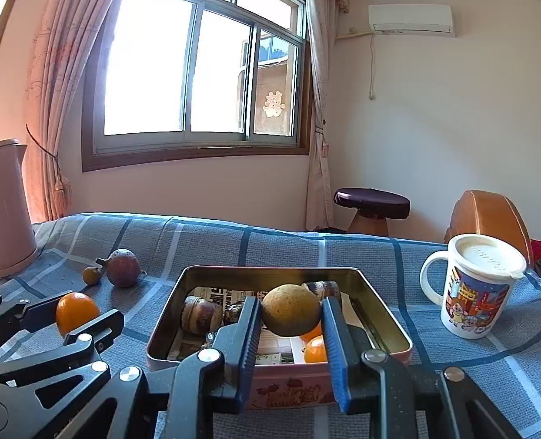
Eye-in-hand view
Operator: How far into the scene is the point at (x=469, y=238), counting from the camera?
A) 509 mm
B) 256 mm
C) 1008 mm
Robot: B) 256 mm
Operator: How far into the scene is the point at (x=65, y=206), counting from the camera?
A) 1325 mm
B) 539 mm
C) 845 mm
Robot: C) 845 mm
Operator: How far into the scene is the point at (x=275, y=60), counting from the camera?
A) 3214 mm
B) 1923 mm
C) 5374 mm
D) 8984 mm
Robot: B) 1923 mm
